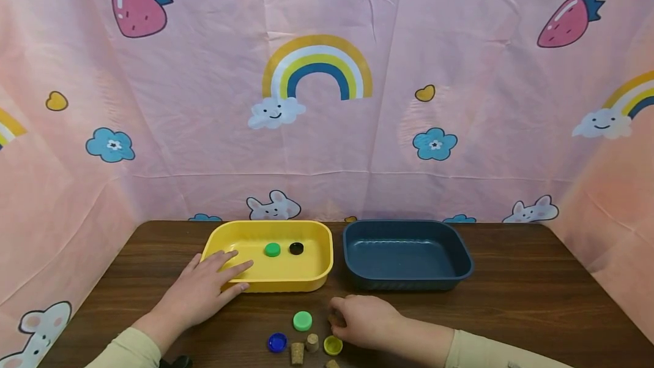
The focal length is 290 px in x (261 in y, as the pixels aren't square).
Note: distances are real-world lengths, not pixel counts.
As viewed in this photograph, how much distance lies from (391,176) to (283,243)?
28.9 cm

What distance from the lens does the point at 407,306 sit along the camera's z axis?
53.1 centimetres

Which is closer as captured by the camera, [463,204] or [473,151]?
[473,151]

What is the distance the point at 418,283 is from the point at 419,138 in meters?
0.304

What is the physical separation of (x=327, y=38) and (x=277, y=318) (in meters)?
0.517

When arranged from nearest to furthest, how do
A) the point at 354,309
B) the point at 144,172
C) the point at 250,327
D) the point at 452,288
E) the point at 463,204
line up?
1. the point at 354,309
2. the point at 250,327
3. the point at 452,288
4. the point at 144,172
5. the point at 463,204

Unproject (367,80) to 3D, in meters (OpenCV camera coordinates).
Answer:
(0.068, -0.191, 0.499)

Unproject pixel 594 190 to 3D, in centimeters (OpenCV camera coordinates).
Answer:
(54.8, 1.5, 59.6)

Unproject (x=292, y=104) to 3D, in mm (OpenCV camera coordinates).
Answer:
(-61, -155, 526)

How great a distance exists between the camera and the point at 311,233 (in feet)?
2.147

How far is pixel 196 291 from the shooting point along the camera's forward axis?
44.6 cm

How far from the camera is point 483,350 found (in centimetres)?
33.7

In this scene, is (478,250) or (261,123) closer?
(261,123)

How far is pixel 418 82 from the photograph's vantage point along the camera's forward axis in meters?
0.505

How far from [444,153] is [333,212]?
288mm

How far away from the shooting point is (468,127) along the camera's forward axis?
559 millimetres

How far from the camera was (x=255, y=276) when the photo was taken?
55.7cm

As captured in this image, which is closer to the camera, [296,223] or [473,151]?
[473,151]

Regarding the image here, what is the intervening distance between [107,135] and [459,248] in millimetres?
726

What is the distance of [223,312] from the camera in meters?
0.514

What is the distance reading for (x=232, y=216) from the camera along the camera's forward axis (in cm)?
70.8

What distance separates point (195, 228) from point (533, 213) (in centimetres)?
82.4

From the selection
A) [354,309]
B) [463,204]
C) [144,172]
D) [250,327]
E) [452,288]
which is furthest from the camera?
[463,204]
